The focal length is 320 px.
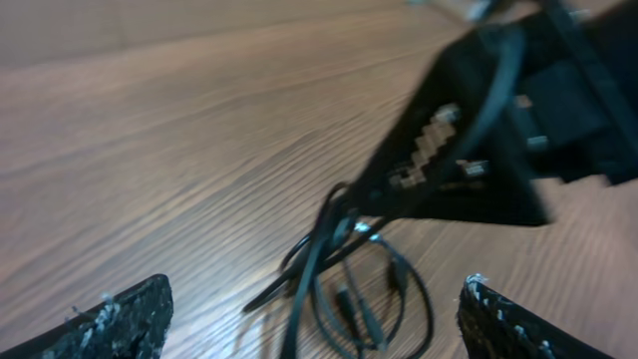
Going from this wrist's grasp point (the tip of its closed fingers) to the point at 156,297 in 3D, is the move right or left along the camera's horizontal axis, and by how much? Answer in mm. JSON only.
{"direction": "left", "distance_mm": 43}

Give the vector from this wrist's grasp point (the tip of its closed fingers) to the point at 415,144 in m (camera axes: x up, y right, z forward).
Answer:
(0.048, 0.039, 0.034)

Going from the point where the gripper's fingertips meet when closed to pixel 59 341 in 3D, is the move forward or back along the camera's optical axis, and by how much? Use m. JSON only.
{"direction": "back", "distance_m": 0.038}

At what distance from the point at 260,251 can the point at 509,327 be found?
0.871ft

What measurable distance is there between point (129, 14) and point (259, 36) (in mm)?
198

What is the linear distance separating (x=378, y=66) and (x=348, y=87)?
0.10 metres

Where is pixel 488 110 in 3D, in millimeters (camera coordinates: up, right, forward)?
(22, 52, 99)

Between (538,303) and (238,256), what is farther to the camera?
(538,303)

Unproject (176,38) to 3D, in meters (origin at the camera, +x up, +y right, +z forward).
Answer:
(0.216, -0.218, 0.491)

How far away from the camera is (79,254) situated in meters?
0.27

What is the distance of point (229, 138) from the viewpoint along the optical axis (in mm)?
395

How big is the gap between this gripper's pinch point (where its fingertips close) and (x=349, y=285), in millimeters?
233

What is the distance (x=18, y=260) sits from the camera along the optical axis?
25.8 centimetres

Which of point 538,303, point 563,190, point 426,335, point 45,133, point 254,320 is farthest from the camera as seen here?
point 563,190

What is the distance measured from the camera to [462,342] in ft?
1.01

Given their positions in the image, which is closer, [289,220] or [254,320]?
[254,320]

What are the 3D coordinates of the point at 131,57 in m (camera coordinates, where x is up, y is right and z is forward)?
(0.169, -0.260, 0.442)

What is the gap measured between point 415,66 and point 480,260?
40.1 centimetres

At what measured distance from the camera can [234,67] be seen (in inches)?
19.03

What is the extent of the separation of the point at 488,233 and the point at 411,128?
0.34 metres

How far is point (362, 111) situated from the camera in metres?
0.49

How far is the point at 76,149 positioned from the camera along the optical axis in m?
0.33

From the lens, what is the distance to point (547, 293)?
1.209 feet

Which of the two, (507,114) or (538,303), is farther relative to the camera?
(538,303)

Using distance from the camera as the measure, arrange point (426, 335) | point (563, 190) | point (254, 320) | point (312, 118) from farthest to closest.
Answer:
point (563, 190) > point (312, 118) > point (426, 335) > point (254, 320)

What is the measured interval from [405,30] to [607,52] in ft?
2.23

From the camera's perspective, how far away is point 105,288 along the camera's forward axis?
261 mm
